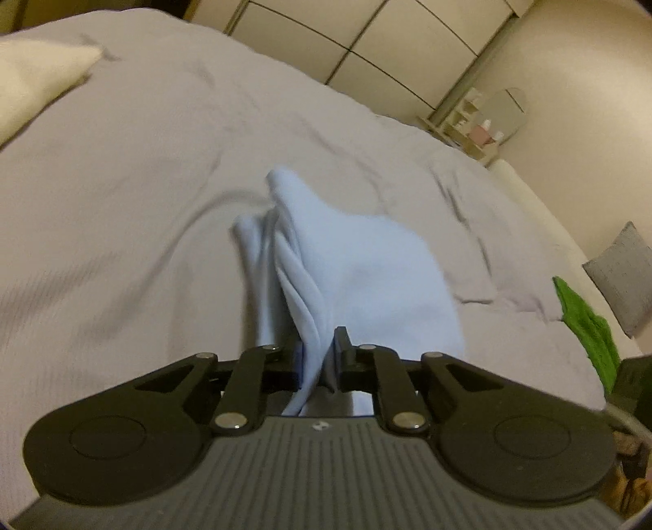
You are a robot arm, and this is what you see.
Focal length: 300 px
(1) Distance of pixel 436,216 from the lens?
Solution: 0.636 m
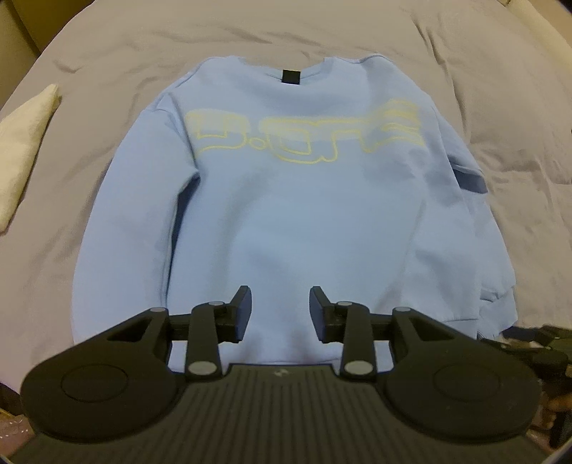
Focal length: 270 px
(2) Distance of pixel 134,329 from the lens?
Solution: 0.083 m
